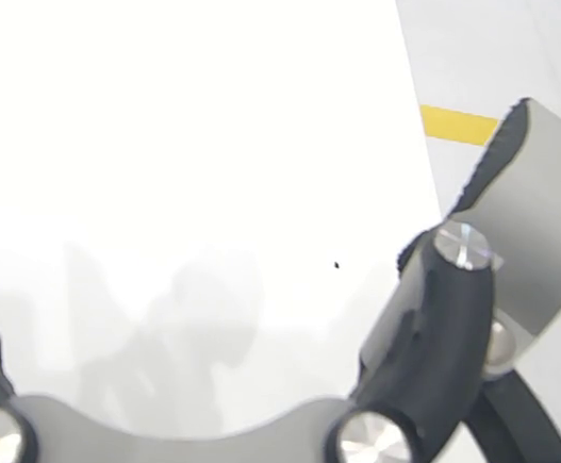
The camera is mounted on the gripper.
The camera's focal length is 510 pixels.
- Please determine how far apart pixel (353, 84) and pixel (477, 81) are.
(1) 0.32 m (2) 0.68 m (3) 1.43 m
- (3) 1.43 m
- Camera-to-pixel (353, 84) range?
(1) 0.41 m (2) 0.28 m
- (2) 0.28 m
- Pixel (225, 163) — depth?
(1) 0.42 m (2) 0.73 m (3) 0.14 m (4) 0.24 m
- (4) 0.24 m
